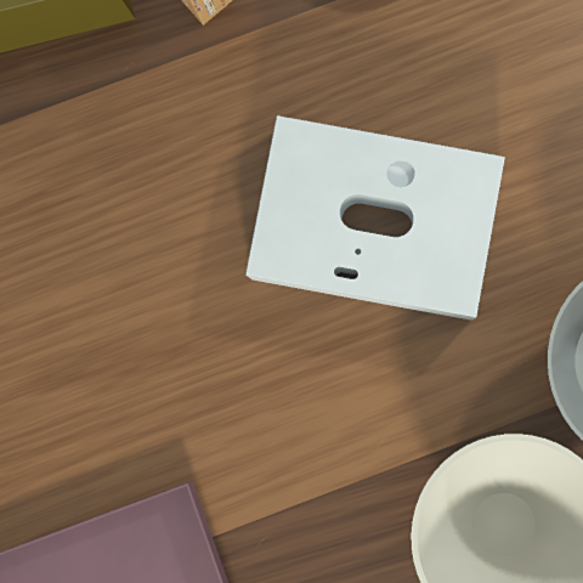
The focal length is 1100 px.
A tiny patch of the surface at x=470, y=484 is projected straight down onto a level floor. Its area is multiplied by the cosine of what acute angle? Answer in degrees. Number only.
55
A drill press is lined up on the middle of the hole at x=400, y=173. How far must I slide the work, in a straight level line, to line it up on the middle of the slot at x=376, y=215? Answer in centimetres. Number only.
3.2
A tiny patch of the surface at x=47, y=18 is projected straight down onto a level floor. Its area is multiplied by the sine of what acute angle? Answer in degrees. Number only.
0
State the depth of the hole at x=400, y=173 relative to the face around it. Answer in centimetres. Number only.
0.4
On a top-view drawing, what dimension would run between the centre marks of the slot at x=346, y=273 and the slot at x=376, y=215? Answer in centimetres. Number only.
4.2
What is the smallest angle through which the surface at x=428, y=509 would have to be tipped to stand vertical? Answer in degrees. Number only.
24
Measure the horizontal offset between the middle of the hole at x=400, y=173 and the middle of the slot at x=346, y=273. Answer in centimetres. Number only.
7.4
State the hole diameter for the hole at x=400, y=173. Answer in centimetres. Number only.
1.8
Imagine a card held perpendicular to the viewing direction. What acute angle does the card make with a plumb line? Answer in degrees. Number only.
83
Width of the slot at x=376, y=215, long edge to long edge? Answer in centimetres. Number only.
2.4
